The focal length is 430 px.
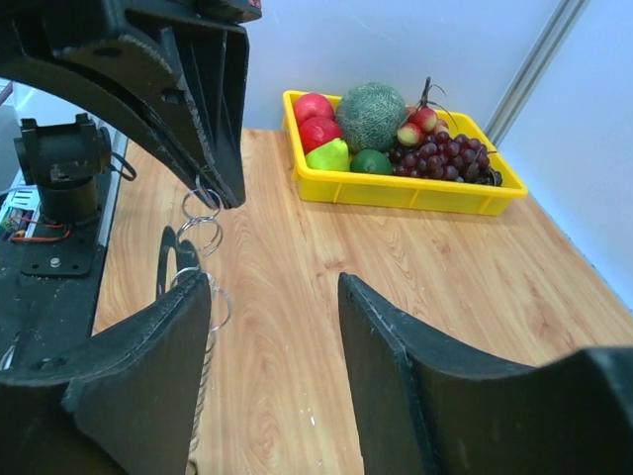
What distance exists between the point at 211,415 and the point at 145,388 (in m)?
0.34

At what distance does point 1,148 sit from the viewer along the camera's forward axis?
55.6 cm

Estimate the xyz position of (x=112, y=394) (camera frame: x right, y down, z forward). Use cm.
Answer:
(-3.1, 2.4, 6.2)

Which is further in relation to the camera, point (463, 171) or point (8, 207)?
point (463, 171)

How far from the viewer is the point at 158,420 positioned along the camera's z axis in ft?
0.28

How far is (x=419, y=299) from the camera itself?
0.55 m

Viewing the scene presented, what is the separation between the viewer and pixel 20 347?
37.2 cm

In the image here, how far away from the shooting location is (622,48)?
27.24 inches

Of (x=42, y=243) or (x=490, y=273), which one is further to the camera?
(x=490, y=273)

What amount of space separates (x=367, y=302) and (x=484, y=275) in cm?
55.2

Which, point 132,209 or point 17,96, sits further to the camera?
point 132,209

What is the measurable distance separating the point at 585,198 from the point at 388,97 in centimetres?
37.3

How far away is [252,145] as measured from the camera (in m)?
0.72

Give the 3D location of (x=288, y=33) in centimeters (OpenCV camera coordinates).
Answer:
(-4.8, -34.3, 70.7)

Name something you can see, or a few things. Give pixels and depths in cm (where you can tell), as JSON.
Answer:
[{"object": "rings", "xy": [202, 228]}, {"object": "tray", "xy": [403, 193], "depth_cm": 65.2}]

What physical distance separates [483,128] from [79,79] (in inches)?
36.68

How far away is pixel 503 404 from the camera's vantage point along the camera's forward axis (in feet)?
0.16

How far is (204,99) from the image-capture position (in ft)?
0.56
